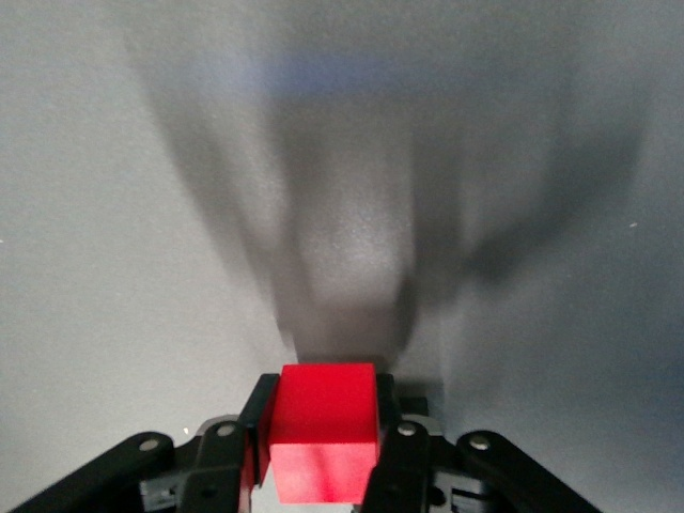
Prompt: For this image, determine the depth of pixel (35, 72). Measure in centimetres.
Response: Roughly 11 centimetres from the viewpoint.

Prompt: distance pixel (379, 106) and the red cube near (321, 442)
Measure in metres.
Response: Looks like 0.10 metres.

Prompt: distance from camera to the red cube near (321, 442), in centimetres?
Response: Somewhere near 13 centimetres.

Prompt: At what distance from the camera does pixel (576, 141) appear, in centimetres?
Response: That's 12 centimetres.

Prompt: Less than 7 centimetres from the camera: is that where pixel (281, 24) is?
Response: no

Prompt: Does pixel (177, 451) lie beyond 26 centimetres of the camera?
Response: no

